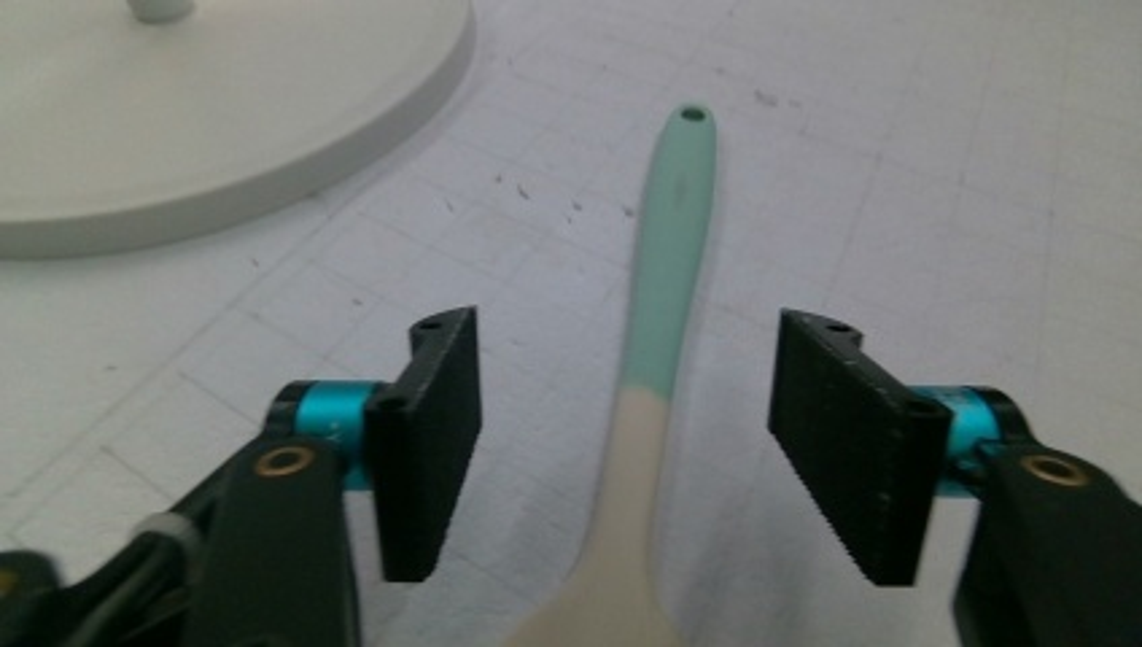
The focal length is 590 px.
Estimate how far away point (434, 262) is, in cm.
15.3
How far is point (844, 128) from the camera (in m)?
0.193
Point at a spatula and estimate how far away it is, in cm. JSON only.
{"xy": [604, 613], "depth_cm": 10.4}
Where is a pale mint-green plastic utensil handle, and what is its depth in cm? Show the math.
Pixel: (680, 179)
Edge pixels: (640, 245), (701, 255)
Size in the image = sqrt((701 - 640)^2 + (255 - 245)^2) = 62 px
Actual size: about 1.6 cm
Depth = focal length * actual size / size in the image = 590 * 1.6 / 62 = 15.2 cm
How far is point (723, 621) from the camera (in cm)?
10.4
